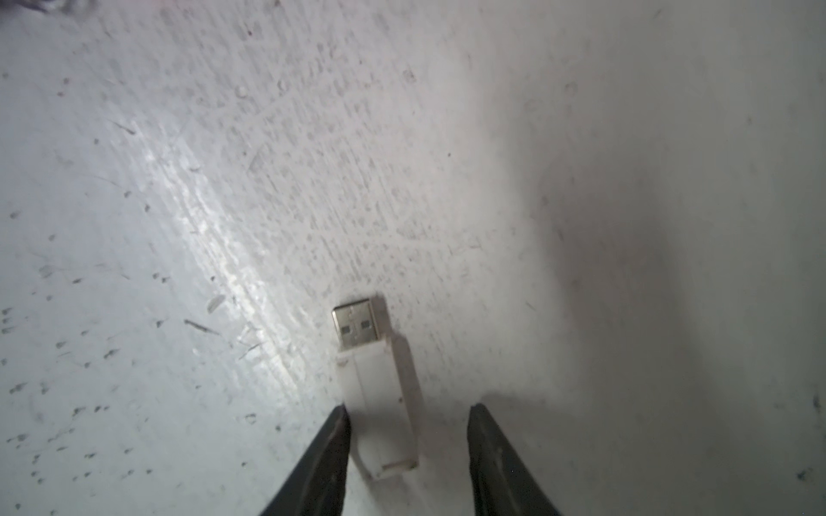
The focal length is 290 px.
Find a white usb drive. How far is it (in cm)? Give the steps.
Pixel: (380, 402)
Edge pixels: (347, 304), (390, 475)
Apparent span = sqrt((390 - 347)**2 + (475 - 304)**2) = 176 px
Physical span ~ 5.5 cm
Depth = focal length * physical span / apparent span = 290 * 5.5 / 176 = 9.1 cm
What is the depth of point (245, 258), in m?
0.088
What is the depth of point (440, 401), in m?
0.100
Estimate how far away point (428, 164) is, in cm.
8.9
